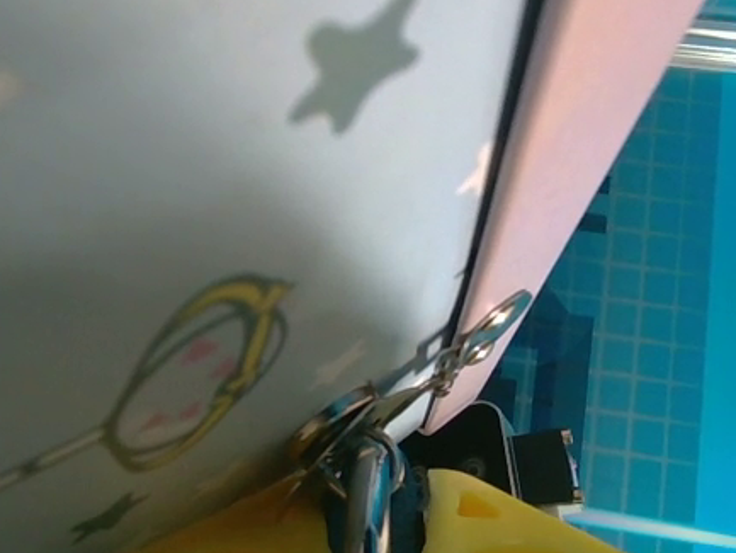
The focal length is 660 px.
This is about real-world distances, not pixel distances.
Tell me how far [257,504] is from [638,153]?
2.312ft

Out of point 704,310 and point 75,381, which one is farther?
point 704,310

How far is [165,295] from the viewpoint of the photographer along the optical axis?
1.63 inches

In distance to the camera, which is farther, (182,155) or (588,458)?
(588,458)

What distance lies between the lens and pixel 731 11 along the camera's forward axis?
2.190ft

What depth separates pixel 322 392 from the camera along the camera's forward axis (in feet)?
0.239

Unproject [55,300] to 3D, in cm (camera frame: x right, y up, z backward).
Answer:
(-1.7, -0.1, -3.5)

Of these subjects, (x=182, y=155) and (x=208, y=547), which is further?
(x=208, y=547)

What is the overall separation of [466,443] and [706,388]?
532mm

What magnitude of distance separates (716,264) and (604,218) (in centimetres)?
12.0

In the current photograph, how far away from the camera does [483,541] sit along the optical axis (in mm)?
72

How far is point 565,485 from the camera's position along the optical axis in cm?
20.7

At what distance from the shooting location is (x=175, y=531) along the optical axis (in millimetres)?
74

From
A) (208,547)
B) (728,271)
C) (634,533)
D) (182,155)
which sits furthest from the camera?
(728,271)

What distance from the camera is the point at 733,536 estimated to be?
617 millimetres

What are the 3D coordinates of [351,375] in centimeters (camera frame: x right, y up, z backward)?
(-0.2, -1.1, -7.5)

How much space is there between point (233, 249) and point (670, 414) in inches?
27.10

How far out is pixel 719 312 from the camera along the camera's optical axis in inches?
25.99

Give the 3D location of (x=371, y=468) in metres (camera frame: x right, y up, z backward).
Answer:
(0.000, -0.020, -0.069)

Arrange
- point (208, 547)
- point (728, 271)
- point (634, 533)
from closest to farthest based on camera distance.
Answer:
point (208, 547), point (634, 533), point (728, 271)

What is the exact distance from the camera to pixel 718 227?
0.677 meters

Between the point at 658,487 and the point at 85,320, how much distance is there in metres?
0.693

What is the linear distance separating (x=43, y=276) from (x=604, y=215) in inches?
27.97
